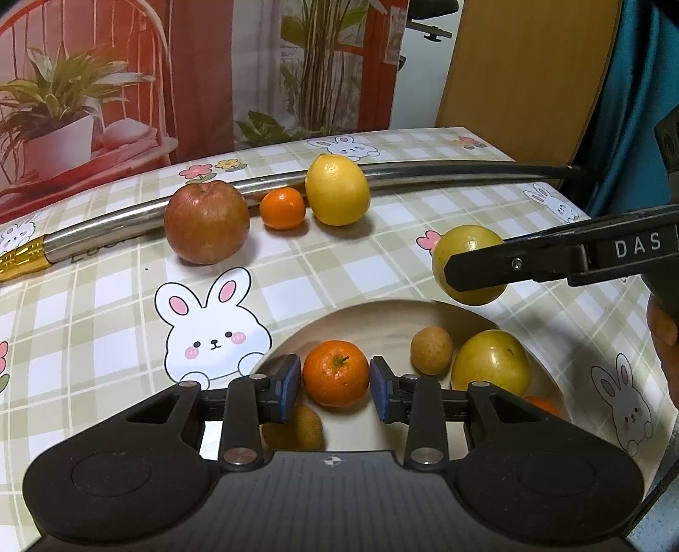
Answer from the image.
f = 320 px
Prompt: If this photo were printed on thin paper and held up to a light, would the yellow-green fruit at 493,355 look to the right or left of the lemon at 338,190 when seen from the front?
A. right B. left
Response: A.

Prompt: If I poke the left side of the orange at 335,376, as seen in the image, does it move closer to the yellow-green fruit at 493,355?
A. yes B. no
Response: A.

